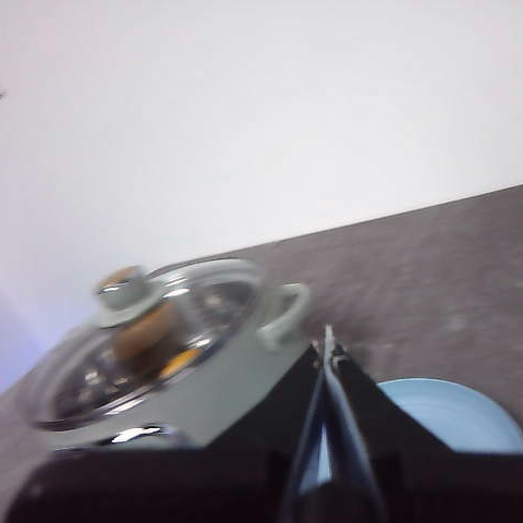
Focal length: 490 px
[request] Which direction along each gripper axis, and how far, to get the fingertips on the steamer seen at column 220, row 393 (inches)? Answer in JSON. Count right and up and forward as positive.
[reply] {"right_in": -3, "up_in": -6, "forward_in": 8}
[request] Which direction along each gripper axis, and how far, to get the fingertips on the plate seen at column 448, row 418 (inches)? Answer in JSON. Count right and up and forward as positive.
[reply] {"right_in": 4, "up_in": -7, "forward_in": 8}
